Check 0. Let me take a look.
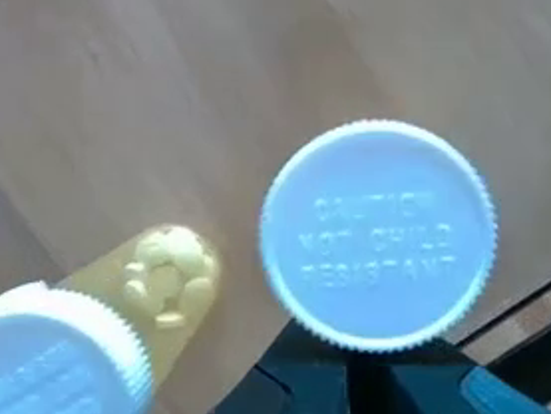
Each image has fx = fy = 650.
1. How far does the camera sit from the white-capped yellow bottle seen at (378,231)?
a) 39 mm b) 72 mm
b)
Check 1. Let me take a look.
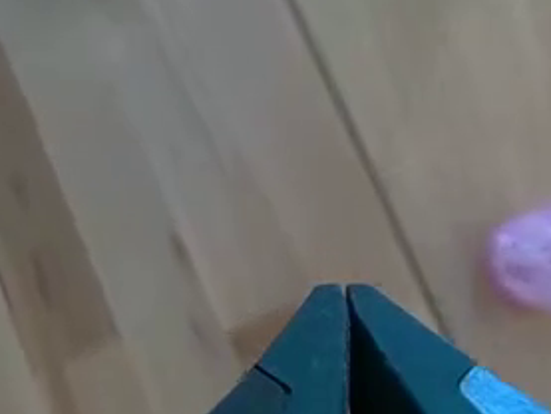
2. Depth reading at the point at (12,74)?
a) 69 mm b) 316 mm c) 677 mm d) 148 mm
b)
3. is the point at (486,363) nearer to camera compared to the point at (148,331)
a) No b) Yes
b)
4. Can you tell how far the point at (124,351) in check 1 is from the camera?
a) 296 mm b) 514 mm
a)
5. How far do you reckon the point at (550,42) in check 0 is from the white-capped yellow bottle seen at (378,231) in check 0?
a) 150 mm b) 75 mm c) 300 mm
b)
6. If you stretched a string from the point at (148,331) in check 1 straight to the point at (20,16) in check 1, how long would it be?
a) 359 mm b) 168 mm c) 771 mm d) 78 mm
b)
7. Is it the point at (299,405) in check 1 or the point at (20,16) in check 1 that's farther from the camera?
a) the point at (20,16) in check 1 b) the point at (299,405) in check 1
a)
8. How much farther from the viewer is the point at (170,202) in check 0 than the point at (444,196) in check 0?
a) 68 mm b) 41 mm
a)
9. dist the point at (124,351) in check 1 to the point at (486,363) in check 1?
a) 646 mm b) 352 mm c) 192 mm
c)
